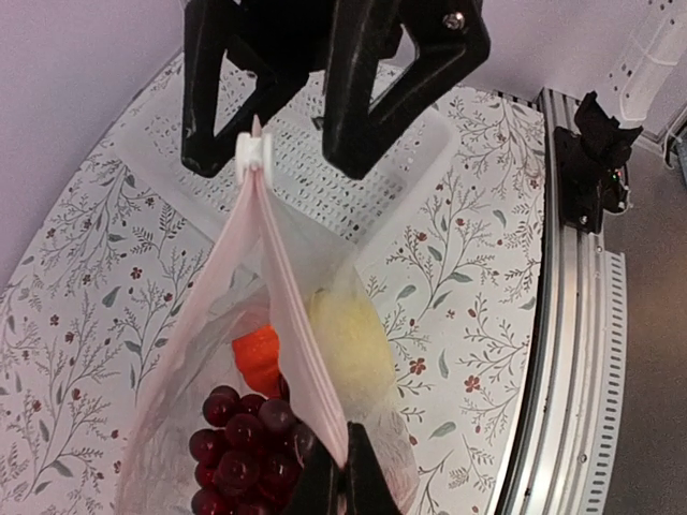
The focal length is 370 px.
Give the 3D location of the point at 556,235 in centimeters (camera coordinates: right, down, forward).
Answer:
(28.9, -2.4, 43.2)

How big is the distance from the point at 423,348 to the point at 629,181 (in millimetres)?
470

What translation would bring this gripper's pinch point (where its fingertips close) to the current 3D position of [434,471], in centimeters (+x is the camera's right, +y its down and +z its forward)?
(9.3, 16.6, 21.9)

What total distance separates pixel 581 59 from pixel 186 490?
2.816ft

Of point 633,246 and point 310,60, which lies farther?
point 633,246

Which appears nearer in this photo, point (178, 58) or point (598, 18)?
point (598, 18)

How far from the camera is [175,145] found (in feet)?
1.48

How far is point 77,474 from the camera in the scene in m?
0.29

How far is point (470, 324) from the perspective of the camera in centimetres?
38.1

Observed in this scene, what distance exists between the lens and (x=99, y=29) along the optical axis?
441 mm

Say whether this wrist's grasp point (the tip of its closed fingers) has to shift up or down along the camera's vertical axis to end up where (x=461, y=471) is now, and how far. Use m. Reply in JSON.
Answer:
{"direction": "down", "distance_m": 0.169}

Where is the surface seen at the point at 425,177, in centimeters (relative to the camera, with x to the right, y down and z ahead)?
(8.2, -7.2, 33.8)

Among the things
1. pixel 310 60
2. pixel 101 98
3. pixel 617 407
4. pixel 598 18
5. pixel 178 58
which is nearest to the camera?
pixel 310 60

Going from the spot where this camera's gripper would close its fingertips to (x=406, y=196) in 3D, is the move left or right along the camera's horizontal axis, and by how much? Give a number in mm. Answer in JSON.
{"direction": "right", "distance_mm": 61}

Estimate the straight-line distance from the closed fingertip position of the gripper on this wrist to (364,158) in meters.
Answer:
0.08

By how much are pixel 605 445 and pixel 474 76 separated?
643 mm

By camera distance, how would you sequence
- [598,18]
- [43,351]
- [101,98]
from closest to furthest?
[43,351]
[598,18]
[101,98]

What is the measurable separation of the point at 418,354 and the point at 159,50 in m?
0.72

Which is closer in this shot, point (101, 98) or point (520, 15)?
point (520, 15)

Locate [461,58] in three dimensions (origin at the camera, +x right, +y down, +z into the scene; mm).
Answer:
(39, -63, 103)

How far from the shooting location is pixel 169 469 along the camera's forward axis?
1.000 ft

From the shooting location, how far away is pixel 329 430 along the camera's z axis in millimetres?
80

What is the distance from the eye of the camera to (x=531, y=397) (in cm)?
34.4

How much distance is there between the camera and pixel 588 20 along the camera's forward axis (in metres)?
0.43

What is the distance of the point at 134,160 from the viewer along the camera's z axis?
0.36m

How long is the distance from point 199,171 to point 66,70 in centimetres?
53.9

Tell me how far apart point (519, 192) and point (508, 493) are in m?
0.38
